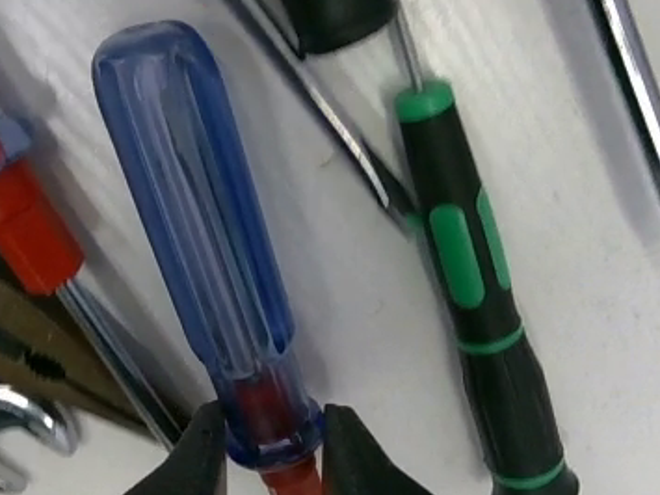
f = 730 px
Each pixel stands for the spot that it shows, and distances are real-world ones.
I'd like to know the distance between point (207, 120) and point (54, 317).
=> Roughly 1.9in
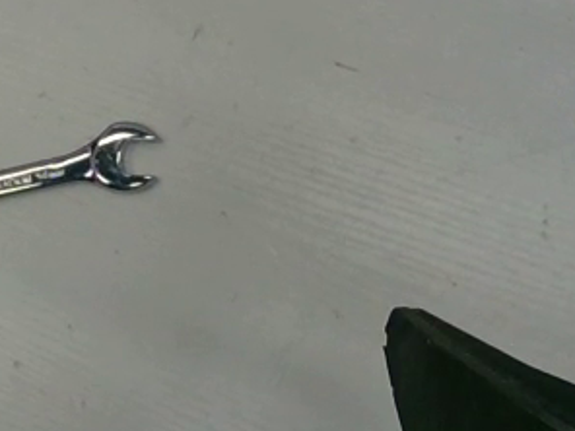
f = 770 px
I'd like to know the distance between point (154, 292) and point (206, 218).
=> Roughly 1.4in
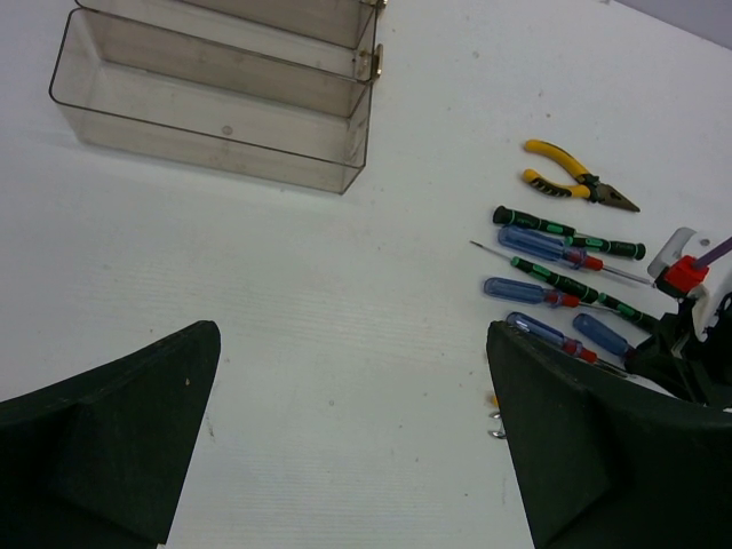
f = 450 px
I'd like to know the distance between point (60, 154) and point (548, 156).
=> Roughly 18.3in
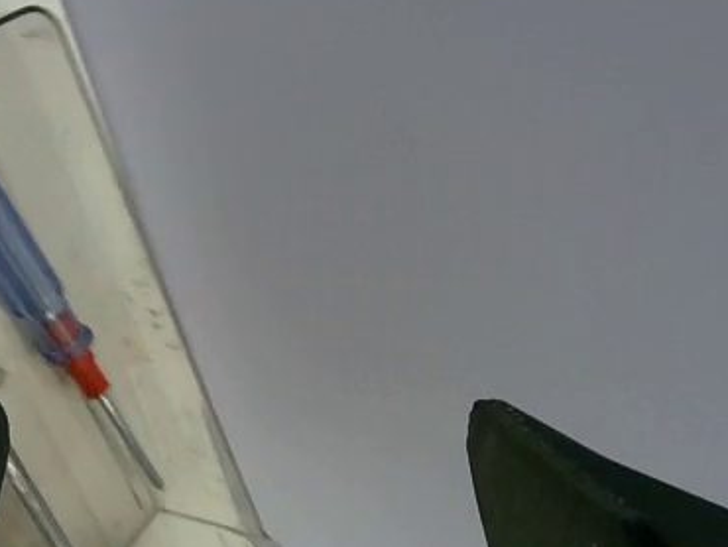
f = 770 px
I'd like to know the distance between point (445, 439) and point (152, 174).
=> Roughly 6.6in
